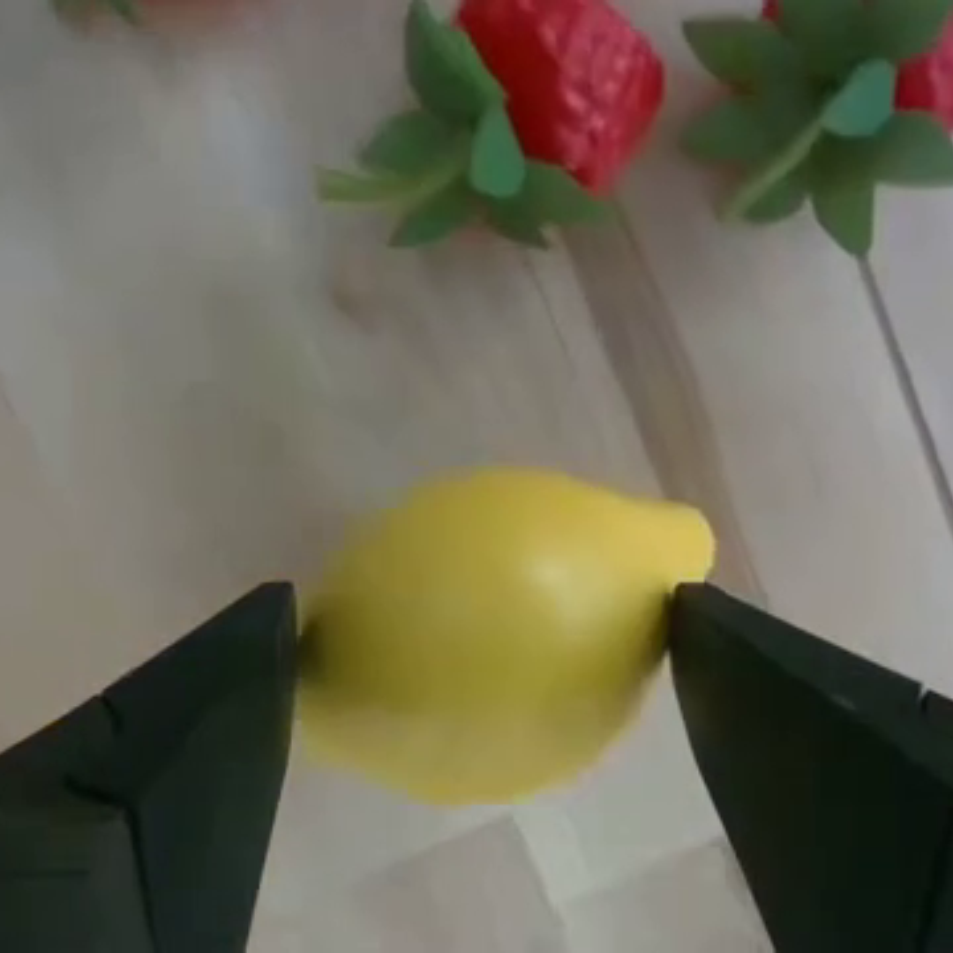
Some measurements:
the stem at <795, 149> horizontal offset from tool tip: right by 4cm
distance, fingertips to the yellow lemon at <485, 612>: 1cm
the stem at <795, 149> camera depth: 11cm
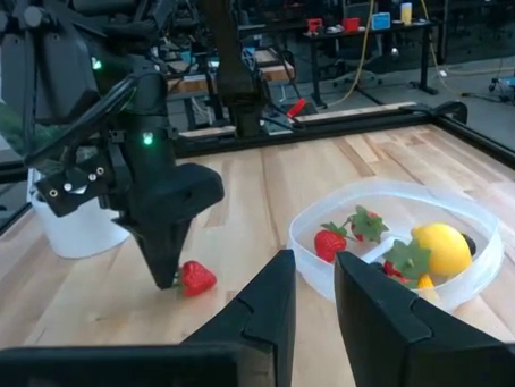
the strawberry at <197, 278> horizontal offset from tool tip: left by 10cm
distance, fingertips to the yellow lemon: 24cm
the strawberry at <197, 278> camera depth: 35cm
